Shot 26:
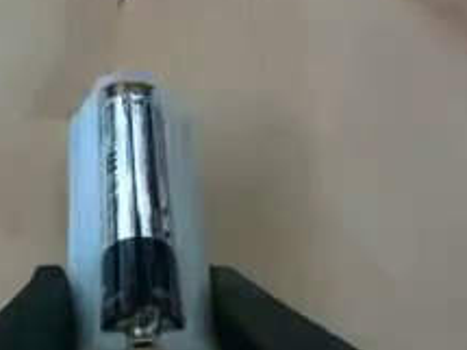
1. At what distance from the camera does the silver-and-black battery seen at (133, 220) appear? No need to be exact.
roughly 4 in
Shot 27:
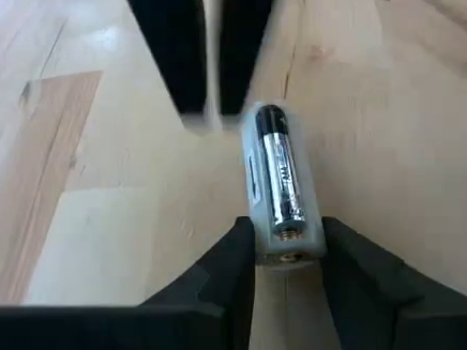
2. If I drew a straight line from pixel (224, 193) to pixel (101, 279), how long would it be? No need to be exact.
roughly 2 in
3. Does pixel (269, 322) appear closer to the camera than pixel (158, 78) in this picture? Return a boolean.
true
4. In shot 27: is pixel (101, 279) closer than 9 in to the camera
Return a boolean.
true
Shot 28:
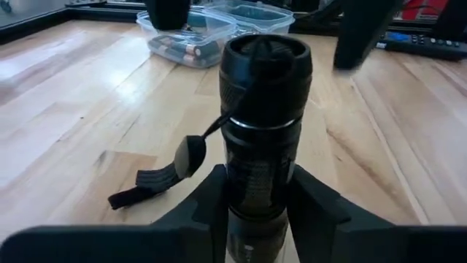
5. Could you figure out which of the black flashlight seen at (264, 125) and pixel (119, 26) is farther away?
pixel (119, 26)
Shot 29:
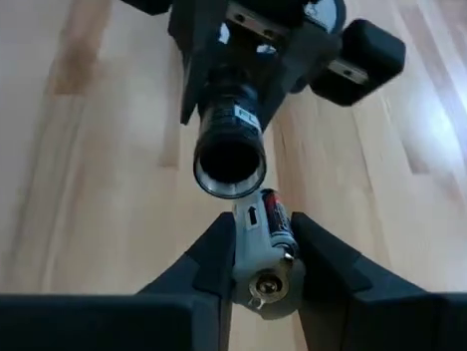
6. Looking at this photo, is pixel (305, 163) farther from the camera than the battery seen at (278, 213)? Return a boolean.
true
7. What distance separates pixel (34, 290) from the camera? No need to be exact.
roughly 10 in
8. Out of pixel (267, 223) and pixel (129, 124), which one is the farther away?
pixel (129, 124)
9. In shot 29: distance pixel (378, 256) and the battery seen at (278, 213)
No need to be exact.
roughly 9 in
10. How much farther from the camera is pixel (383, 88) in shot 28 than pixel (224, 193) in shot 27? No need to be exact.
6 in
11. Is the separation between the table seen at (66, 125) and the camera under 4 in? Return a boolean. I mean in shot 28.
false
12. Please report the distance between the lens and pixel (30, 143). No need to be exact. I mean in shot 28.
roughly 8 in
